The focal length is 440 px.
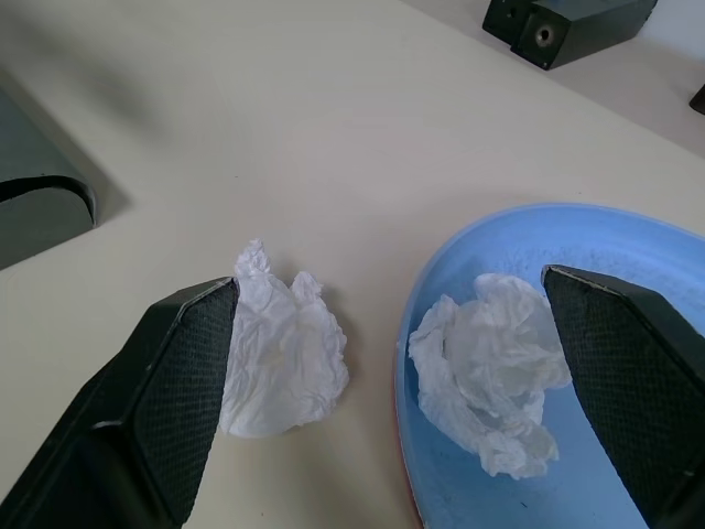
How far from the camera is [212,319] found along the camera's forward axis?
8.4cm

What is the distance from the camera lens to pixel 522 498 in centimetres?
12.7

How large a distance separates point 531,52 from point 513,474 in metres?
0.372

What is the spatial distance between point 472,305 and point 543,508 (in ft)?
0.208

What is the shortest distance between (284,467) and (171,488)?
7.6 cm

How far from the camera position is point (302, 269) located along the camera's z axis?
0.613 ft

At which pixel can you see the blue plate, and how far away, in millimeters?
[617,236], 207 millimeters

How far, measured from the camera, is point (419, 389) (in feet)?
0.456

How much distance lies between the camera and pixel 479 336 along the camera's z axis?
13.9 centimetres

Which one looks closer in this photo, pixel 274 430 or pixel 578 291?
pixel 578 291

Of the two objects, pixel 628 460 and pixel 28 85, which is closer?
pixel 628 460

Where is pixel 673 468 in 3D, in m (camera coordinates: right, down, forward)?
(0.046, 0.029, 0.061)

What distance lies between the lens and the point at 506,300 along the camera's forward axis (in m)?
0.145

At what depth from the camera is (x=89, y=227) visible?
0.598ft

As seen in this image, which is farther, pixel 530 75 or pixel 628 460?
pixel 530 75

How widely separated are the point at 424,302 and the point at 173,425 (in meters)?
0.104

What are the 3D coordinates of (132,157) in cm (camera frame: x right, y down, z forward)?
(-10.9, -5.3, 21.7)

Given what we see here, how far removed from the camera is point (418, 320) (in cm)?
14.7
